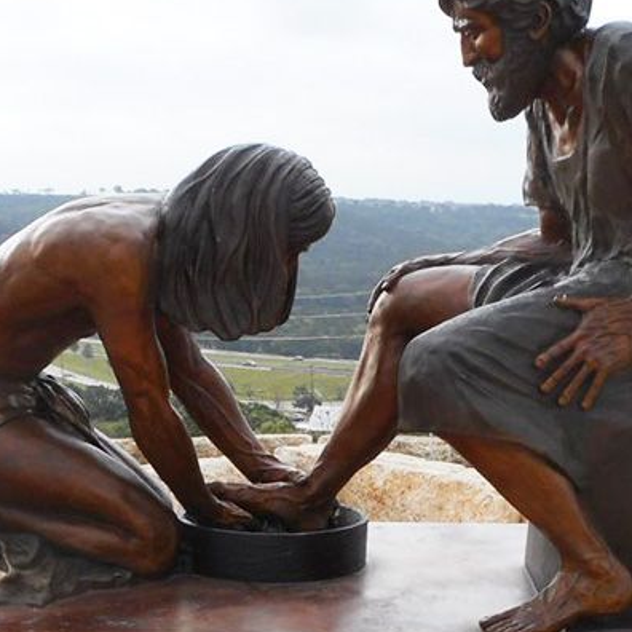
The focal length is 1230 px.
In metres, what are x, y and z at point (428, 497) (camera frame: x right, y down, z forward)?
(0.60, 0.97, 6.59)

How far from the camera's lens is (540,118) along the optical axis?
10.8 ft

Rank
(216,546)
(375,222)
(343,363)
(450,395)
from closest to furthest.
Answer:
(450,395)
(216,546)
(343,363)
(375,222)

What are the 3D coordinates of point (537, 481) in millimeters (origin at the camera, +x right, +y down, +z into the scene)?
(524, 391, 2934)

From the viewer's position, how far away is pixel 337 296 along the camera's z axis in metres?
8.50

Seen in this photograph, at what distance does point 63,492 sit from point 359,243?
8.66m

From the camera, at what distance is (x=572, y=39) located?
3055mm

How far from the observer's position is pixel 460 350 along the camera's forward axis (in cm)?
292

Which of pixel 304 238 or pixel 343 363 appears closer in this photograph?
pixel 304 238

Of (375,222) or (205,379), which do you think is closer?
(205,379)

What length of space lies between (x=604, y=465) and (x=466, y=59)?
1058mm

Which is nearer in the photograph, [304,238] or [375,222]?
[304,238]

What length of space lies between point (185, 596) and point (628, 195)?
153 centimetres

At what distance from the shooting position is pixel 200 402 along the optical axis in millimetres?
3718

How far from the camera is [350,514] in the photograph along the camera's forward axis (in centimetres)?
368

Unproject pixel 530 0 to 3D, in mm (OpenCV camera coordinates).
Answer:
(516, -758, 2954)

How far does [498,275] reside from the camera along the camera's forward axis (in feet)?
11.1

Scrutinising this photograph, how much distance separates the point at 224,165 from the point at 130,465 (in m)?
0.89

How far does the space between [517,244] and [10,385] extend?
4.85ft

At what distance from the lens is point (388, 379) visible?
352 centimetres

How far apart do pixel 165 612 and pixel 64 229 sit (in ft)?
3.32

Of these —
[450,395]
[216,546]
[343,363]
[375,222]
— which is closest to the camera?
[450,395]

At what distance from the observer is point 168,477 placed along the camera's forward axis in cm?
339
